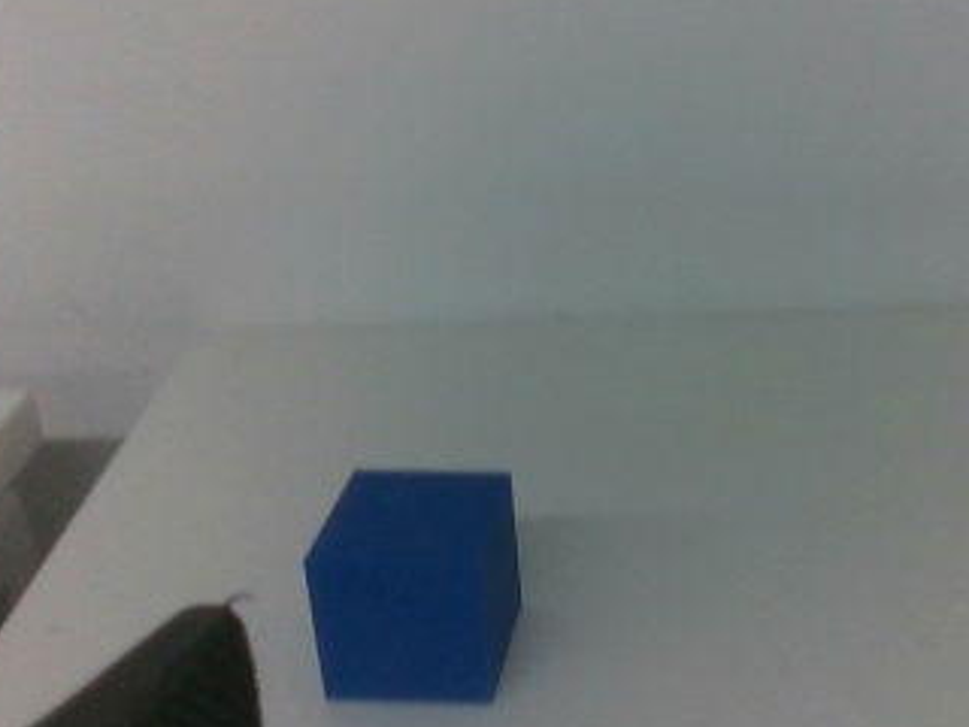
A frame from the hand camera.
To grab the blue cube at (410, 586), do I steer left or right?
left
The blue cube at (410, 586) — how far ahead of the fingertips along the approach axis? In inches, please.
9.3 inches
